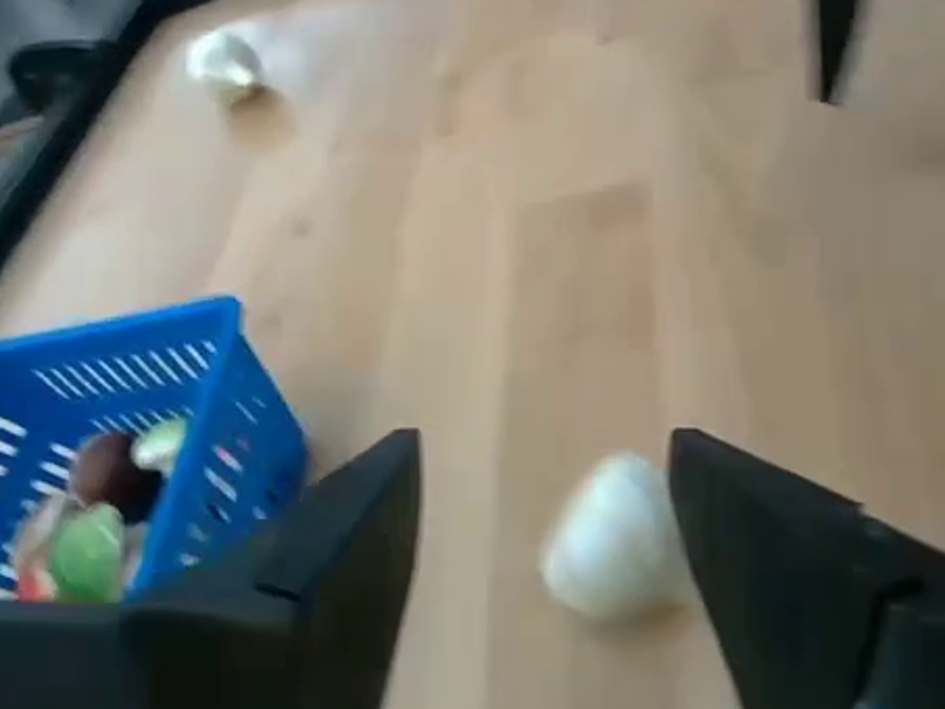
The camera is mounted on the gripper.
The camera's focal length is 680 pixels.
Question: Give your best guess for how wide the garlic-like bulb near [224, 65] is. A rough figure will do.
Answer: 4 centimeters

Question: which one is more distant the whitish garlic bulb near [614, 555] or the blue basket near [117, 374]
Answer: The blue basket

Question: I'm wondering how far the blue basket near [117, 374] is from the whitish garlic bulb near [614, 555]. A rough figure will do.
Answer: 17 centimeters

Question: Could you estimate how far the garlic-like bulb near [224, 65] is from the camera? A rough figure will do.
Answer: 36 centimeters

